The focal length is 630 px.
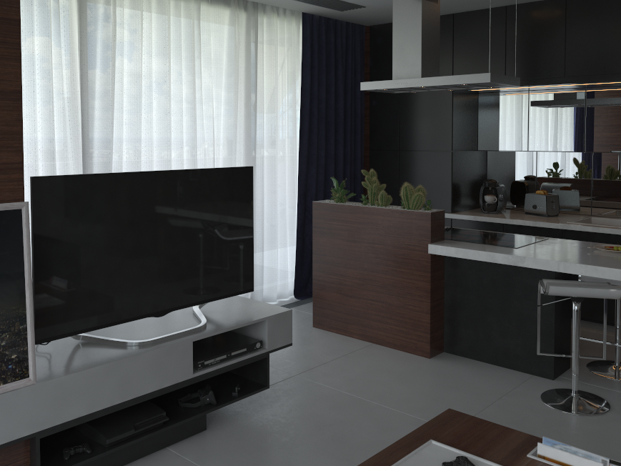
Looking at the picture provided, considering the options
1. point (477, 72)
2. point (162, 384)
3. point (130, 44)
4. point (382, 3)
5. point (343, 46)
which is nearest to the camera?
point (162, 384)

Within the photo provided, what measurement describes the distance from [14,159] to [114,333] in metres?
1.08

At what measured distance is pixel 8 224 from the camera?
2.39 metres

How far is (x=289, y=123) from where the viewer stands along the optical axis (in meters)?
5.54

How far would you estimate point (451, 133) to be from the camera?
5.61 meters

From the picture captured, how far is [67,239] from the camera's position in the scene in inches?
108

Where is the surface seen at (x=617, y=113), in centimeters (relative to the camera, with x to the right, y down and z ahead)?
(252, -98, 510)

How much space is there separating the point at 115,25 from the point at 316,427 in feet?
9.36

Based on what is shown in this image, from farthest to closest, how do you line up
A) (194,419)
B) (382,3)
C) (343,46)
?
(343,46)
(382,3)
(194,419)

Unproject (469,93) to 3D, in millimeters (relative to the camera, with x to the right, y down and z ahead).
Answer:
(1477, -1296, 5768)

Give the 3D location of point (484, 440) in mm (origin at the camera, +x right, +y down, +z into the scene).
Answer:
(639, 755, 2407)

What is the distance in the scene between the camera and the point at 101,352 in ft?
9.39

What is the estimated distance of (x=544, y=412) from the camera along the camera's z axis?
3.44m

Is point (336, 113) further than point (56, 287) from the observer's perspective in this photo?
Yes

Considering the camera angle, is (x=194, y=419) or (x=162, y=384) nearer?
(x=162, y=384)

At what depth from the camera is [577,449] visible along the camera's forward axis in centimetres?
221

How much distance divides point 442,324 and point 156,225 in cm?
217

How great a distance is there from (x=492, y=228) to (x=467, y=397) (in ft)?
7.15

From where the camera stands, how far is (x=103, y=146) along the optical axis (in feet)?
13.9

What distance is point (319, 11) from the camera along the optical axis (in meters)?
5.35

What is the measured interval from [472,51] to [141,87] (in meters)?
2.85

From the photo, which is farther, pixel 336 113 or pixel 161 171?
pixel 336 113

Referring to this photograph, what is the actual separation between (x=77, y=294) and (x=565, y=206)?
14.5ft
